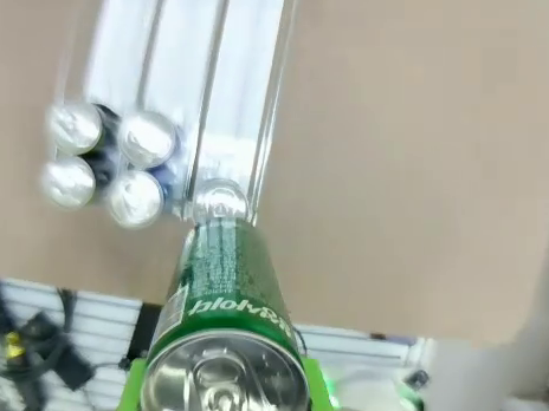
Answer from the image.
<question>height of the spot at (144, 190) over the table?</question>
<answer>142 millimeters</answer>
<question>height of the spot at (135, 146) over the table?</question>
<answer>143 millimeters</answer>
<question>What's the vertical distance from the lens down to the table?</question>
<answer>523 millimeters</answer>
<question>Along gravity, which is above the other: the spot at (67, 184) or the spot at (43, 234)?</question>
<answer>the spot at (67, 184)</answer>
